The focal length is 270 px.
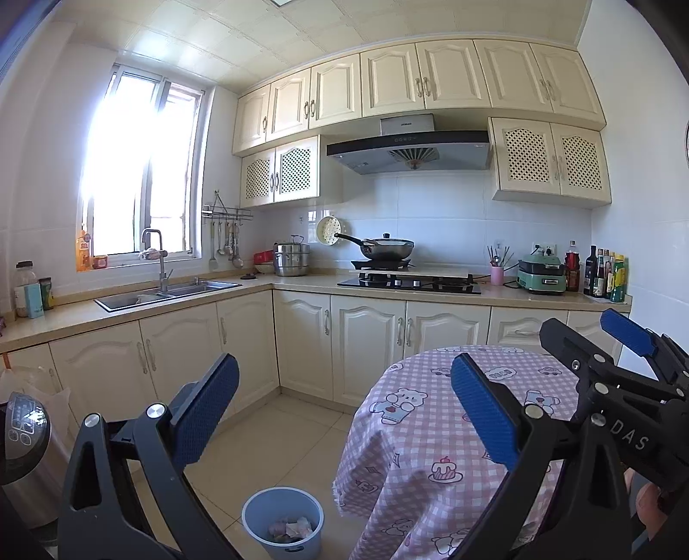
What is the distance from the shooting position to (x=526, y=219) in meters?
1.38

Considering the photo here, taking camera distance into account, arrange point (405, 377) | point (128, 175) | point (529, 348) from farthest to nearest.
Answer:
point (128, 175) → point (529, 348) → point (405, 377)

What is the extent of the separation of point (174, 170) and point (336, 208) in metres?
1.28

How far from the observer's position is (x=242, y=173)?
6.387 feet

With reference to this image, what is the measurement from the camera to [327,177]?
1723mm

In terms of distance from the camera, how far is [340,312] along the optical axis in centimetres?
139.1

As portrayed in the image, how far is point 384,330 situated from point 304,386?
26.79 inches

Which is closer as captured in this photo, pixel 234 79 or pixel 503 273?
pixel 503 273

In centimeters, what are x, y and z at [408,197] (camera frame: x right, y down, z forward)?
(43.7, -56.8, 171.6)

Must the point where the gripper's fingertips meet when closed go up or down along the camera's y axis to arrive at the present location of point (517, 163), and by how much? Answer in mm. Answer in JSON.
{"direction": "up", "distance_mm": 666}

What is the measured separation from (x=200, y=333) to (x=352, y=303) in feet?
2.53

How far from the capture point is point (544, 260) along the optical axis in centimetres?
103.9

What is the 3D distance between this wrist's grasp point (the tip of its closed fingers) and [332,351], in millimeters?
1371

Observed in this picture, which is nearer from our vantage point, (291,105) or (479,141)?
(479,141)

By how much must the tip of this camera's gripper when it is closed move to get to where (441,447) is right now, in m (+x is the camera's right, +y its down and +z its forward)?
(0.151, 0.224, 0.205)

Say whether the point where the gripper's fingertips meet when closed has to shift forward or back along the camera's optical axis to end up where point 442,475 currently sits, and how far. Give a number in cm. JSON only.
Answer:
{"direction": "forward", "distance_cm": 14.8}

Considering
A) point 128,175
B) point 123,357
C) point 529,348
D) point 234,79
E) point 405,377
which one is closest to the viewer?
point 405,377

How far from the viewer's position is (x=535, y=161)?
3.476ft

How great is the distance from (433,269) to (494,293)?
396 millimetres

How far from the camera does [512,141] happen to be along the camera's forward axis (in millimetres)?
1100

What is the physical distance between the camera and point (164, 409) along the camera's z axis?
2.82 inches

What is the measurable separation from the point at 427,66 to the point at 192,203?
182.9 cm

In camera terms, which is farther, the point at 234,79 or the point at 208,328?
the point at 234,79

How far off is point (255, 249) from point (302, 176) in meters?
0.79

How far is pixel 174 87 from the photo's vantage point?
1.29 meters

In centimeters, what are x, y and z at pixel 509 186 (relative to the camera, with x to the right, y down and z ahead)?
(87.6, -50.0, 115.3)

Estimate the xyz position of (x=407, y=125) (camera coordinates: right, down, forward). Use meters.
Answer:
(0.354, -0.875, 1.288)
